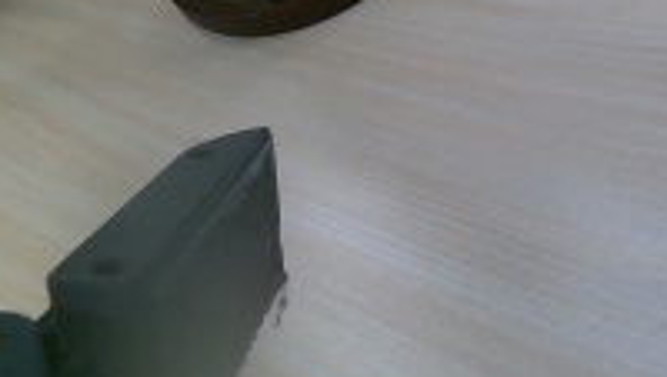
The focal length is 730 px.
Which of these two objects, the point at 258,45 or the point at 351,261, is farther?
the point at 258,45

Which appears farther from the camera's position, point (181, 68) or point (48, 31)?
point (48, 31)

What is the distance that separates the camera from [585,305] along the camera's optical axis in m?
0.153

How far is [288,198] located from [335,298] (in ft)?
0.118

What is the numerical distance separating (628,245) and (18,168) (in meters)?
0.202

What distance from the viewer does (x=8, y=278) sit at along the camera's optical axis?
239 millimetres

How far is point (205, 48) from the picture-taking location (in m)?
0.258

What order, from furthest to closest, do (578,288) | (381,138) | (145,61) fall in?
(145,61) > (381,138) > (578,288)

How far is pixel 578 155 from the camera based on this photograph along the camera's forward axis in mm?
172

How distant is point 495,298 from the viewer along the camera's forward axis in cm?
16.4

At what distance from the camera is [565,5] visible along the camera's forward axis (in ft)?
0.649

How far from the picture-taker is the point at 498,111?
189mm

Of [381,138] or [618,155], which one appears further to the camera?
[381,138]

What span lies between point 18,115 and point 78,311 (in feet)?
0.757

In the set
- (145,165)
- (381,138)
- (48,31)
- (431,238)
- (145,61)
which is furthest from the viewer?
(48,31)

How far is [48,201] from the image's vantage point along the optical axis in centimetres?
24.9

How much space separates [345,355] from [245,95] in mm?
96

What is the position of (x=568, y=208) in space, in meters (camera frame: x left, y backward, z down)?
(-0.056, -0.166, 0.005)

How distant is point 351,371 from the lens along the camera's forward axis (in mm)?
172

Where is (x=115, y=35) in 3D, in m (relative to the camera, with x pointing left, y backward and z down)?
(0.079, -0.284, -0.057)

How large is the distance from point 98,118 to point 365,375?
0.462 ft

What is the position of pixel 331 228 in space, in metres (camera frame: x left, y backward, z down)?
(0.000, -0.195, 0.010)

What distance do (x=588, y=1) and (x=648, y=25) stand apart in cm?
2.0
